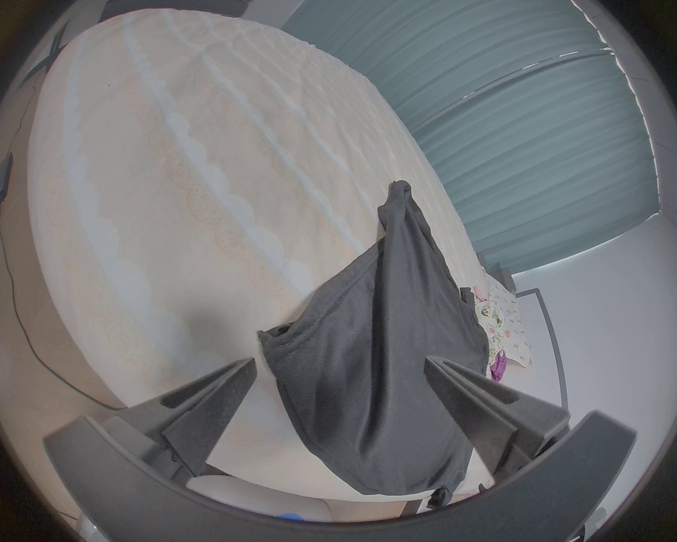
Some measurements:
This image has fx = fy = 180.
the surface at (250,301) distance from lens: 9.8 cm
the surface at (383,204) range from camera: 24.9 cm
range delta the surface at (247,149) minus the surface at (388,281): -6.6 cm
